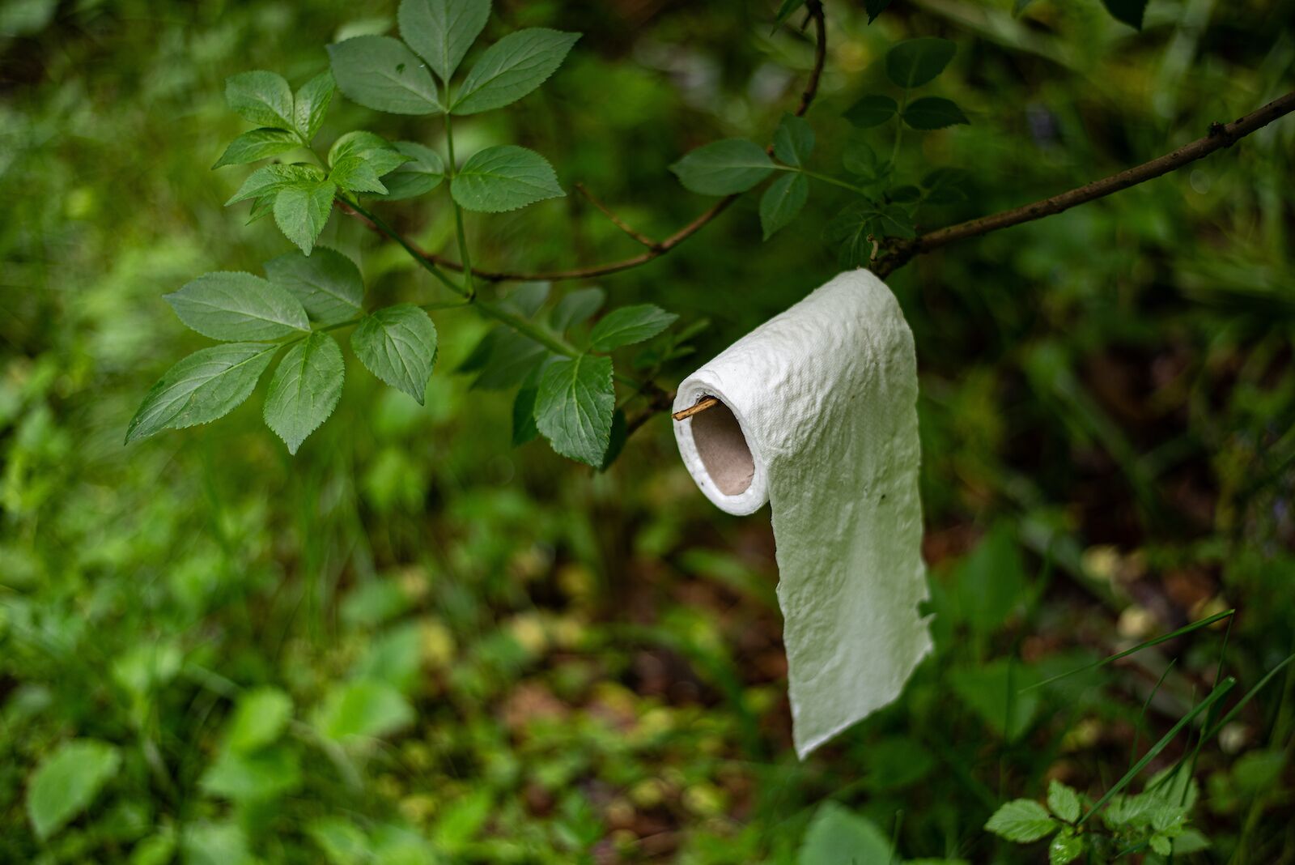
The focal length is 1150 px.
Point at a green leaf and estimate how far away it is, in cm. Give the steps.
Pixel: (201, 387)
Edges: (126, 432), (278, 346)
Size in pixels = √((278 − 126)² + (432 − 346)²) = 175 px
Real size ≈ 6.9 cm
Depth = focal length × real size / size in pixels = 1150 × 6.9 / 175 = 45.3 cm
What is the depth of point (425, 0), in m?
0.488
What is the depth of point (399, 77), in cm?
49.7
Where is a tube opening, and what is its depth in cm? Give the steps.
Pixel: (723, 449)
Edges: (709, 410), (741, 493)
Size in pixels = √((741 − 709)² + (493 − 410)²) = 89 px
Real size ≈ 3.7 cm
Depth = focal length × real size / size in pixels = 1150 × 3.7 / 89 = 47.8 cm
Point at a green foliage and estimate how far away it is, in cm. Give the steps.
Pixel: (511, 69)
Edges: (451, 109), (579, 34)
Size in pixels = √((579 − 451)² + (109 − 34)²) = 148 px
Real size ≈ 6.2 cm
Depth = focal length × real size / size in pixels = 1150 × 6.2 / 148 = 48.2 cm
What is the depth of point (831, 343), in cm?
46.1
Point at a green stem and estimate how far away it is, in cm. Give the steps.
Pixel: (459, 209)
Edges: (446, 95), (469, 300)
Size in pixels = √((469 − 446)² + (300 − 95)²) = 206 px
Real size ≈ 8.8 cm
Depth = focal length × real size / size in pixels = 1150 × 8.8 / 206 = 49.1 cm
